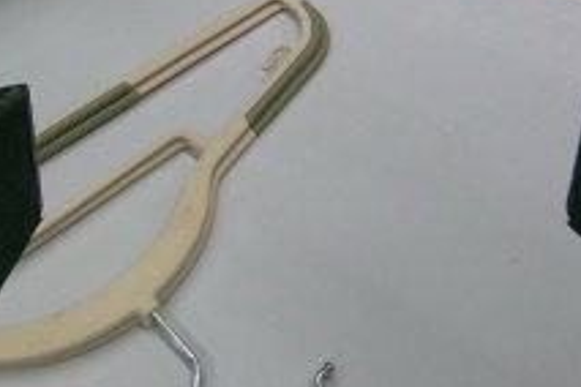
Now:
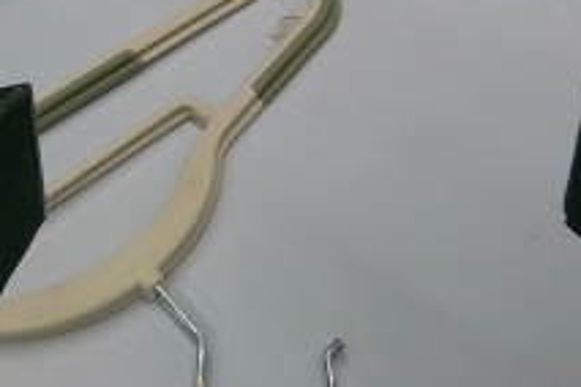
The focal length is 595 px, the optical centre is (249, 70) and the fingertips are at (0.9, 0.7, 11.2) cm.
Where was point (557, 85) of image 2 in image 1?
[542, 109]
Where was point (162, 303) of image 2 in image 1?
[159, 330]
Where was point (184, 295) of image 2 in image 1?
[180, 321]
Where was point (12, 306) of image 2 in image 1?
[13, 334]
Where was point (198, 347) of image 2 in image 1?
[194, 372]
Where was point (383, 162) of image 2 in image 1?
[373, 187]
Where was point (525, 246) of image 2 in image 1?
[516, 262]
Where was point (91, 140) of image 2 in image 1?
[88, 171]
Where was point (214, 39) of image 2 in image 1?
[207, 71]
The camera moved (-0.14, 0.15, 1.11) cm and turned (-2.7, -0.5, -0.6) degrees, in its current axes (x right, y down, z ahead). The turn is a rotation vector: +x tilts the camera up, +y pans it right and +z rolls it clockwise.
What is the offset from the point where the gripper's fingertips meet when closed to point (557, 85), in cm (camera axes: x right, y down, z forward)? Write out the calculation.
Match in image 1: (542, 109)
Lens distortion: small
Corrected for the turn = (542, 109) rotated by (2.7, 0.5, 0.6) degrees = (548, 84)
Shift in x = 548 − 557 = -9 px, too small to triangulate
Depth ≈ 29.6 cm
Right of the camera = (x − centre x) × depth / focal length = (557 − 249) × 29.6 / 595 = 15.3 cm
Down from the camera = (y − centre y) × depth / focal length = (85 − 70) × 29.6 / 595 = 0.7 cm
From the fingertips = (right, down, depth) − fingertips = (15.3, 0.7, 29.6) − (0.9, 0.7, 11.2) = (14.4, 0.0, 18.4) cm
Between the fingers? no
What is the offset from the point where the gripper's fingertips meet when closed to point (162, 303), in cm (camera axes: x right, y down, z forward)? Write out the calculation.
Match in image 1: (159, 330)
Lens distortion: small
Corrected for the turn = (159, 330) rotated by (2.7, 0.5, 0.6) degrees = (163, 296)
Shift in y = 296 − 303 = -7 px, too small to triangulate
Depth ≈ 22.8 cm
Right of the camera = (x − centre x) × depth / focal length = (162 − 249) × 22.8 / 595 = -3.3 cm
Down from the camera = (y − centre y) × depth / focal length = (303 − 70) × 22.8 / 595 = 8.9 cm
From the fingertips = (right, down, depth) − fingertips = (-3.3, 8.9, 22.8) − (0.9, 0.7, 11.2) = (-4.2, 8.2, 11.6) cm
Between the fingers? no
